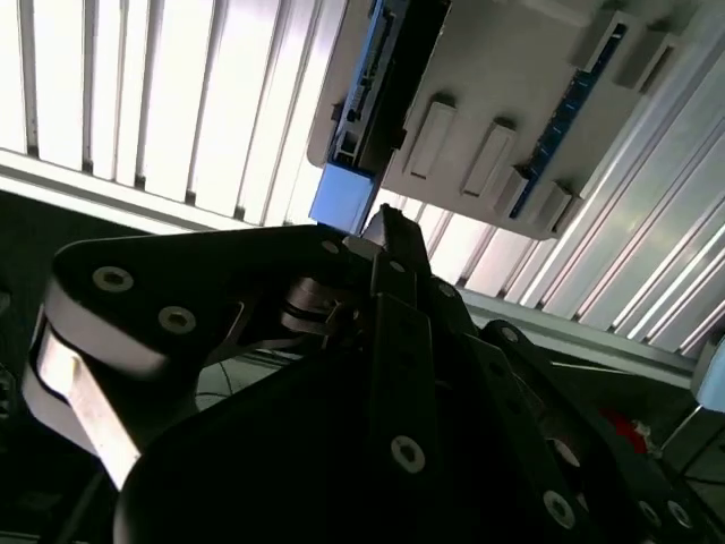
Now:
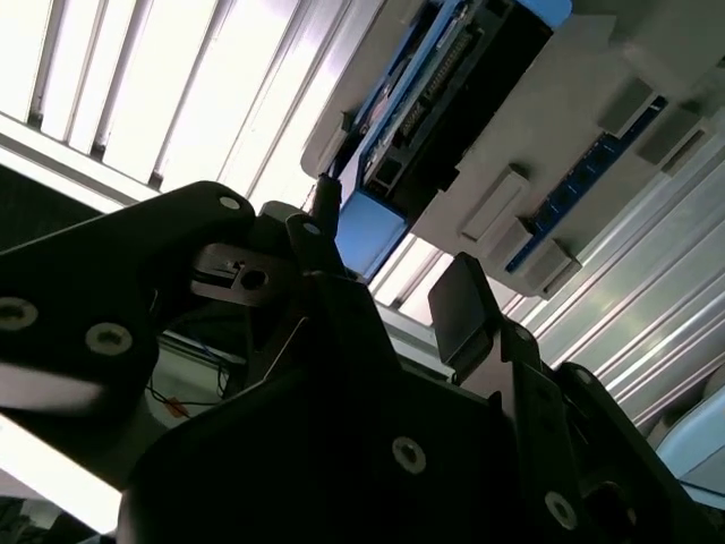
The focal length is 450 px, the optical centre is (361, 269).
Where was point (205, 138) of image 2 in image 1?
[224, 152]
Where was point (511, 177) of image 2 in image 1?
[497, 130]
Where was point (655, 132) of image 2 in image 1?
[629, 58]
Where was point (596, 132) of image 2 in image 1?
[571, 70]
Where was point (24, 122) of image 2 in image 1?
[80, 170]
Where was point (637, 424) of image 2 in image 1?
[688, 346]
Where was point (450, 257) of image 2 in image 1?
[460, 216]
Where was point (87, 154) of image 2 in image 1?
[132, 186]
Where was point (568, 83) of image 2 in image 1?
[532, 32]
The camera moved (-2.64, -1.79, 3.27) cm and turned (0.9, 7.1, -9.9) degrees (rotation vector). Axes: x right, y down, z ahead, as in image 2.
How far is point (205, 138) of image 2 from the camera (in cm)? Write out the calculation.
In image 1: (224, 152)
Lens distortion: small
Without the rotation = (224, 152) rotated by (-0.9, -7.1, 9.9) degrees = (184, 127)
Disparity in x = 184 - 205 = -21 px
Pixels from centre = 184 - 361 = -177 px
Depth = (focal length * move right - pixels from centre * move ahead) / disparity = (450 * (-2.64) - (-177) * 3.27) / (-21) = (-1188 - (-578.79)) / (-21) = -609.21 / (-21) = 29.0 cm
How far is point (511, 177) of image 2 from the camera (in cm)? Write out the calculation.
In image 1: (497, 130)
Lens distortion: small
Without the rotation = (497, 130) rotated by (-0.9, -7.1, 9.9) degrees = (458, 162)
Disparity in x = 458 - 511 = -53 px
Pixels from centre = 458 - 361 = 97 px
Depth = (focal length * move right - pixels from centre * move ahead) / disparity = (450 * (-2.64) - 97 * 3.27) / (-53) = (-1188 - 317.19) / (-53) = -1505.19 / (-53) = 28.4 cm
